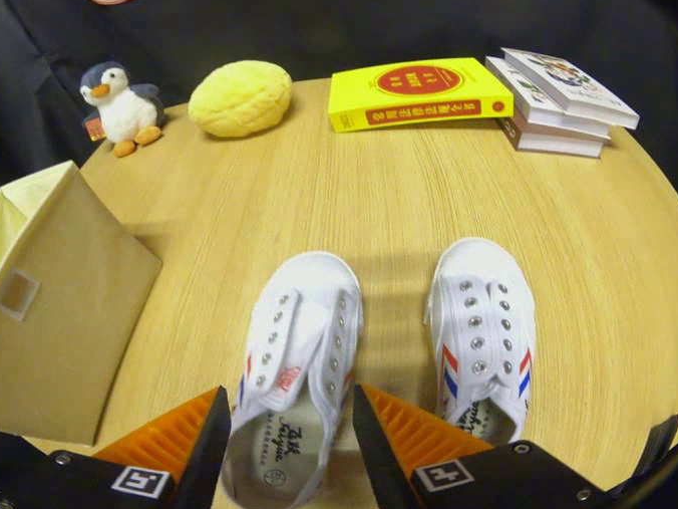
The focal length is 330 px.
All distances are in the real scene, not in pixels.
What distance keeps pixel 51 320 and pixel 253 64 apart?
1.515 ft

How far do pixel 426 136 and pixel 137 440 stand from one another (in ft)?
1.541

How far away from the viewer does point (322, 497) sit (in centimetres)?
17.9

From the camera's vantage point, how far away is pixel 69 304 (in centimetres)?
19.8

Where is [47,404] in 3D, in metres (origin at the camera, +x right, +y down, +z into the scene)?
(-0.227, 0.141, 0.158)

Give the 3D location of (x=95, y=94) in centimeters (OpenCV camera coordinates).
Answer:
(-41.0, -33.3, 39.5)

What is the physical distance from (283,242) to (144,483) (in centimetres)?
29.1

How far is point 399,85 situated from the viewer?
0.421 metres

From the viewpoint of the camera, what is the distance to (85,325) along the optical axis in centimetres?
21.5

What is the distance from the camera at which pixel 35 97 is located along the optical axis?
0.517m

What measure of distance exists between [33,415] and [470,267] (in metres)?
0.374

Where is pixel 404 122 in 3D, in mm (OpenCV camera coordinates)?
(97, -207, 419)

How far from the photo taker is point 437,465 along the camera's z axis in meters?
0.072

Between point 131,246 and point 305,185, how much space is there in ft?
0.697

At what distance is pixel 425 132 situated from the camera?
42.6 cm

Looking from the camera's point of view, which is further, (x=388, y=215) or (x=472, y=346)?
(x=388, y=215)

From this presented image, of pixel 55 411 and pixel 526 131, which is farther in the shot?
pixel 526 131

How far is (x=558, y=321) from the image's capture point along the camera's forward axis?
9.67 inches

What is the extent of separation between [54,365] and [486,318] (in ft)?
1.086

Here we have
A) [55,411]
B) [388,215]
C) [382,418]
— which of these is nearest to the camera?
[382,418]

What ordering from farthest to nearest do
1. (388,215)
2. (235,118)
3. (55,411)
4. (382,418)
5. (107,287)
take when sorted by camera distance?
(235,118)
(388,215)
(107,287)
(55,411)
(382,418)

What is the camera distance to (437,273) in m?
0.257

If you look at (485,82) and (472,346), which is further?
(485,82)
